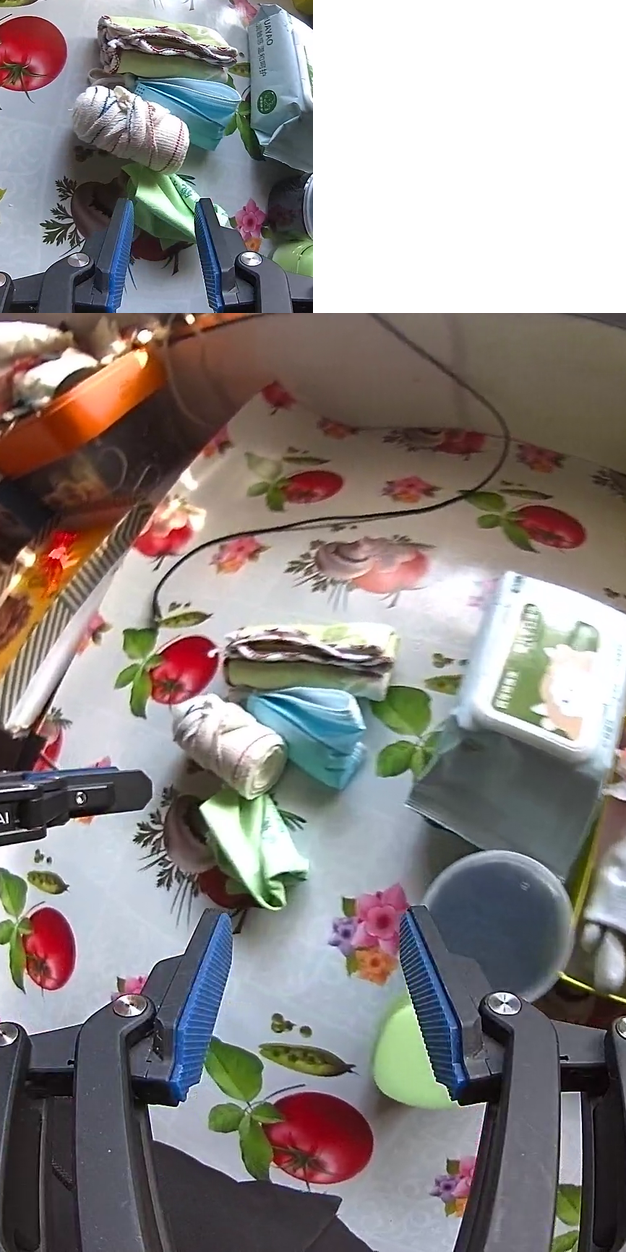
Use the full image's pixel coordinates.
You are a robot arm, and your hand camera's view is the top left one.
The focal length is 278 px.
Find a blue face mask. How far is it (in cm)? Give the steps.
Position in the image: (190, 99)
Edge pixels: (134, 79), (228, 124)
Apparent size = sqrt((228 - 134)^2 + (124 - 79)^2) = 104 px
Physical size ≈ 8.3 cm
Depth = focal length * physical size / apparent size = 278 * 8.3 / 104 = 22.2 cm
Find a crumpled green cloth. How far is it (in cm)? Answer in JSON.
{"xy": [158, 195], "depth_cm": 19.4}
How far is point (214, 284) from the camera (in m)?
0.07
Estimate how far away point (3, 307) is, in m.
0.06
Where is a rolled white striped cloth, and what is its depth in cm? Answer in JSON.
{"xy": [132, 128], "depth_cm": 17.2}
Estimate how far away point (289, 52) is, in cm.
24.0
